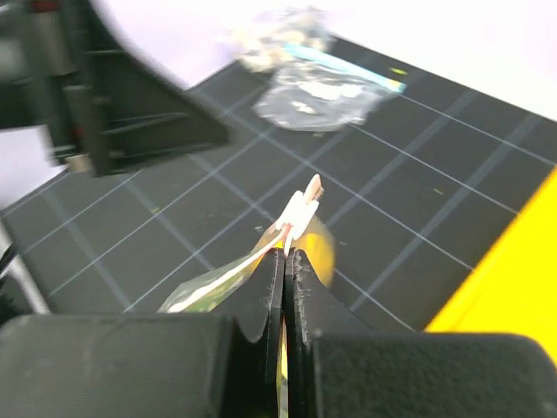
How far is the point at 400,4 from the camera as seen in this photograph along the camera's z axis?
2.207ft

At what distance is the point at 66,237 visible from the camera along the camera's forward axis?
0.597m

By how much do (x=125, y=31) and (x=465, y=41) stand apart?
580 mm

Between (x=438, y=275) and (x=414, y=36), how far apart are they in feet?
1.506

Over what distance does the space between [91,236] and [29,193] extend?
18.3 cm

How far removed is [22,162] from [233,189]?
1.301 ft

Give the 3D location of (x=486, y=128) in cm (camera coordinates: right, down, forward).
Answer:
(31.8, -12.3, 58.1)

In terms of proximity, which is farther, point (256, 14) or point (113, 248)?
point (256, 14)

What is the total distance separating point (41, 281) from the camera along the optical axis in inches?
21.88

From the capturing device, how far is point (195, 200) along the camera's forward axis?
0.597 meters

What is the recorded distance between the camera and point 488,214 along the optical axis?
1.615 ft

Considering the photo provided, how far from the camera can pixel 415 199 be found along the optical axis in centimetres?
52.7

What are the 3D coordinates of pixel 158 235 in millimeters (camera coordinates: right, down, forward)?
(-173, 39, 568)

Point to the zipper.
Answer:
[304,209]

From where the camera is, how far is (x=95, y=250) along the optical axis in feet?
1.876

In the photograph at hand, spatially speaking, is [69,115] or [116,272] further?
[116,272]

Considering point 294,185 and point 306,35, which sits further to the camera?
point 306,35

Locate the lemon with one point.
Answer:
[321,249]

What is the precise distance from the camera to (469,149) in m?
0.563
